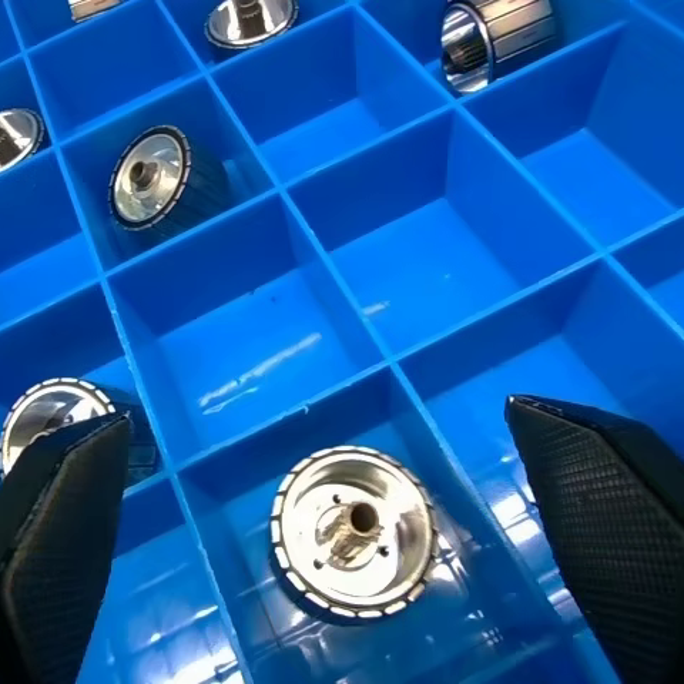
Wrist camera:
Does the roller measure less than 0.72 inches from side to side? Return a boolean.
False
